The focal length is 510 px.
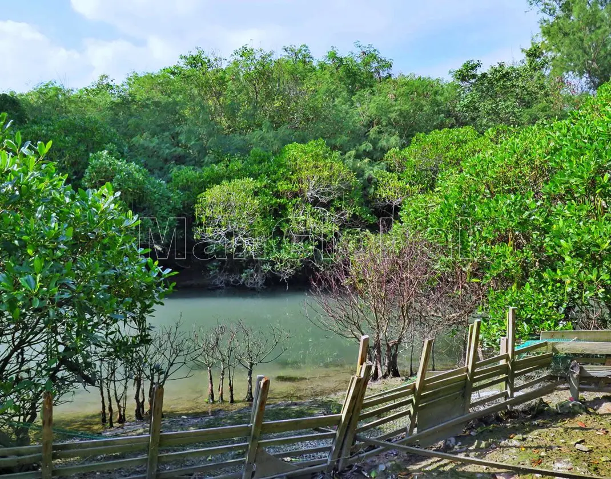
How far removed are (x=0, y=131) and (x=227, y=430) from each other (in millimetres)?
3265

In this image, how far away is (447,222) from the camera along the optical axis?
725 centimetres

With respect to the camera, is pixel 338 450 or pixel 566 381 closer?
pixel 338 450

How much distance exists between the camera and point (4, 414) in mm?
4055

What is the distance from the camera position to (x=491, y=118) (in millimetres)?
20500

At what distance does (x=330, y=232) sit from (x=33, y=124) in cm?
1003

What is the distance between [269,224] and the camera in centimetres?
1711

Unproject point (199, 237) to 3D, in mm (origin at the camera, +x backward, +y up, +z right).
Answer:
(-16688, 65, -3438)

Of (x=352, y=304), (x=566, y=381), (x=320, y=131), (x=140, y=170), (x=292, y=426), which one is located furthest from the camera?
(x=320, y=131)

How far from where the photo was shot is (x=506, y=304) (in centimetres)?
602

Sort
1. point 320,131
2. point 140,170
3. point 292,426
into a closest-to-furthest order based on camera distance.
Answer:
point 292,426 < point 140,170 < point 320,131

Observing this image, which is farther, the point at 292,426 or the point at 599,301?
the point at 599,301

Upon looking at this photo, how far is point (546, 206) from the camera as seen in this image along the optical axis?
6312 mm

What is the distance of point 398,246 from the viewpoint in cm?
925

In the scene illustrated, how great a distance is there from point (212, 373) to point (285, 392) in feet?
4.97

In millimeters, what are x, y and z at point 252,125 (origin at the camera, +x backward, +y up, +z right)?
(-22531, 4992, -2340)

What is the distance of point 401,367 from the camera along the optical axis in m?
10.0

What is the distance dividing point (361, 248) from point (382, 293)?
1.14m

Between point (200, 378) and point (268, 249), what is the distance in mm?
7655

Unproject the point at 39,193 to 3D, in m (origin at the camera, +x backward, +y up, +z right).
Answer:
(-4.01, 0.36, -2.08)

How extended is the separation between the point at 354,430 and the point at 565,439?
187 cm

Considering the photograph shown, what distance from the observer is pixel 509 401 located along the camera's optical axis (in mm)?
4859

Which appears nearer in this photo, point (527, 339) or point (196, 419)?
point (527, 339)
